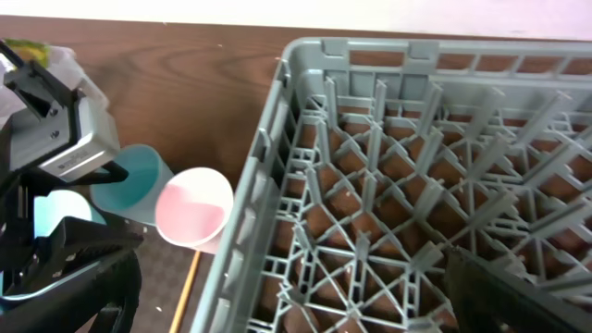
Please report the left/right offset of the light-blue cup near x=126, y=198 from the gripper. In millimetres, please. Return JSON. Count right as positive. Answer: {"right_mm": -182}
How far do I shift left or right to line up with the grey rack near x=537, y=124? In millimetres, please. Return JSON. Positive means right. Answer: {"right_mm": 249}
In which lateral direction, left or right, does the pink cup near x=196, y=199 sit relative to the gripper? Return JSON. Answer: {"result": "left"}
